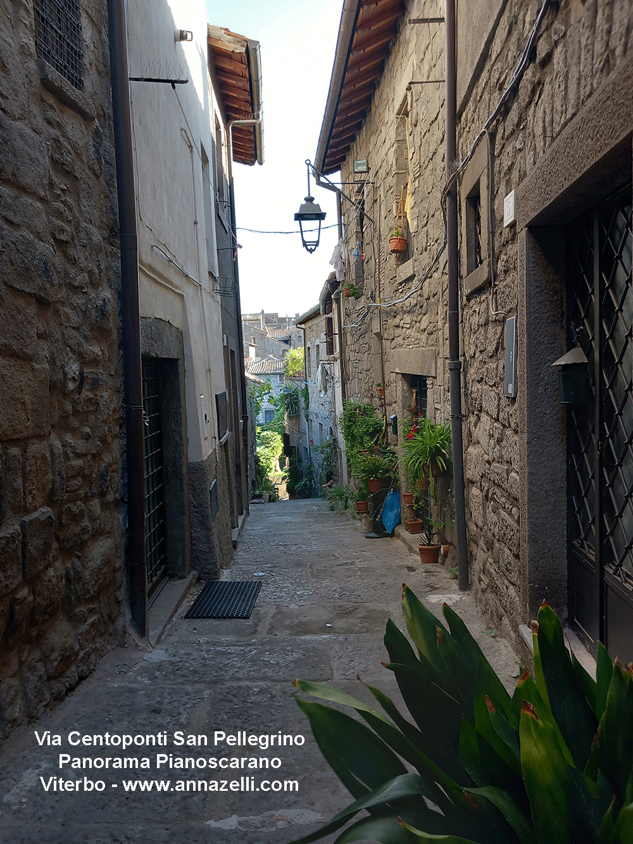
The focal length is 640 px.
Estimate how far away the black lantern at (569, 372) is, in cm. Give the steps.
Opposite edges: (570, 350), (582, 406)
True span ≈ 24.1 cm
Span in pixels = √((582 − 570)² + (406 − 350)²) = 57 px
Distance from the camera = focal length × true span / span in pixels = 640 × 24.1 / 57 = 270.6 cm
